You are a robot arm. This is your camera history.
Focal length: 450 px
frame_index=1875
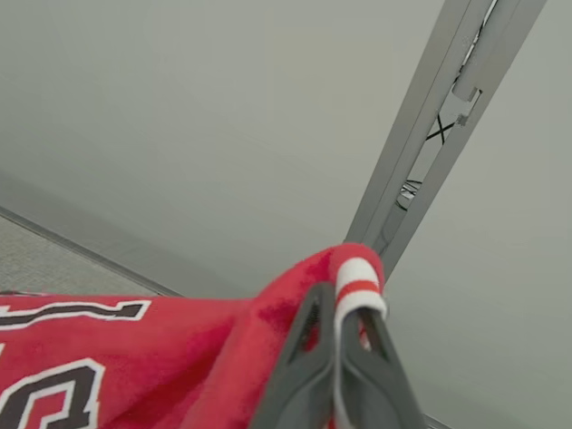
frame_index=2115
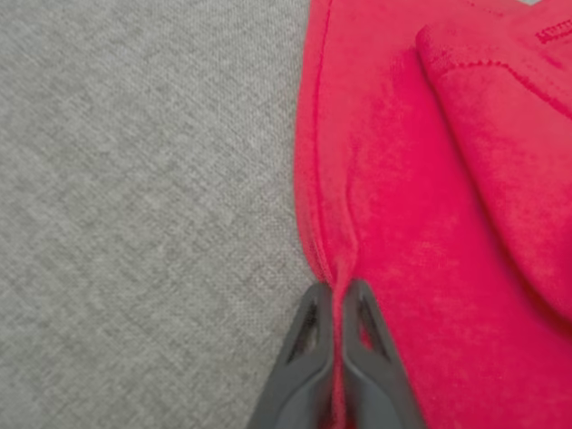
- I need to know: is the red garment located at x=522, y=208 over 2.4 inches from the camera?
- Yes.
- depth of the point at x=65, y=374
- ~3.6 inches.
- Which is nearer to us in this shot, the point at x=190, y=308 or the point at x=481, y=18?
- The point at x=190, y=308.
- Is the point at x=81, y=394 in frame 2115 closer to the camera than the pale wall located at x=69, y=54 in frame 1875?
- Yes.
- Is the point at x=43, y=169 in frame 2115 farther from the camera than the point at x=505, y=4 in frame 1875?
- No.
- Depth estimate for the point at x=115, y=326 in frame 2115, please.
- ~3.8 inches.
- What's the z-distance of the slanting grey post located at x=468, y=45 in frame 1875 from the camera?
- ~14.8 inches.
